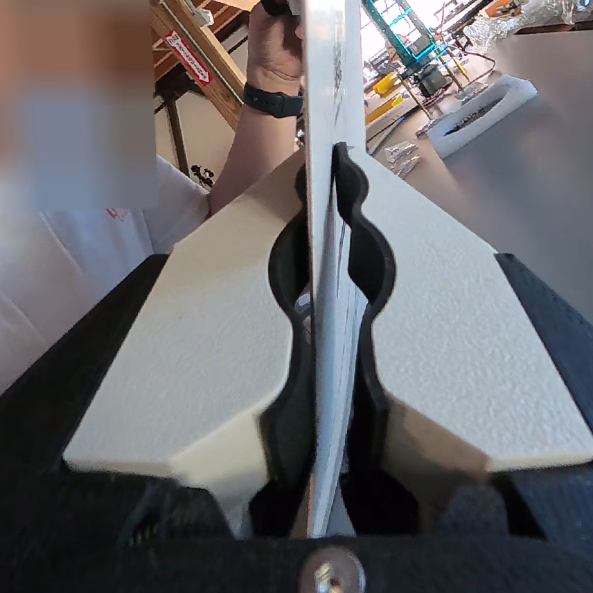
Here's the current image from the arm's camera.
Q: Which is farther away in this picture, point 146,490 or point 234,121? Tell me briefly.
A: I'd go with point 234,121.
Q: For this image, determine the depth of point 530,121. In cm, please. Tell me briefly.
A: Maybe 45.4 centimetres.
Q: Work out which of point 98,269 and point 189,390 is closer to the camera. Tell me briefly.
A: Point 189,390 is closest.
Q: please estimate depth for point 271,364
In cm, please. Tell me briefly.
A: 7.9 centimetres, roughly.
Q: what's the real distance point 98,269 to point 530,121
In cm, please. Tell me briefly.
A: Roughly 39.1 centimetres.
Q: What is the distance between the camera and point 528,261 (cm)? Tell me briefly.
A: I'd estimate 28.1 centimetres.
